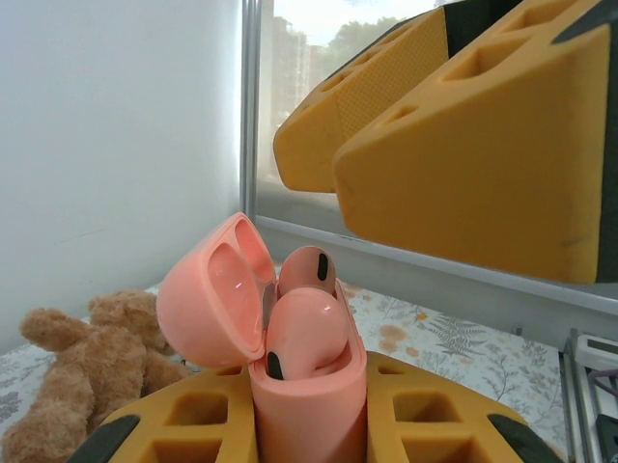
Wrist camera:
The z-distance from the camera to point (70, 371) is 39 cm.
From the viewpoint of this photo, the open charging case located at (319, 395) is 6 cm away.
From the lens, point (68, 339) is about 43 cm away.
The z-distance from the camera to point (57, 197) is 60 cm.
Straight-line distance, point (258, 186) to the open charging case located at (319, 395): 94 cm.
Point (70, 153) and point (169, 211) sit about 23 cm from each other.
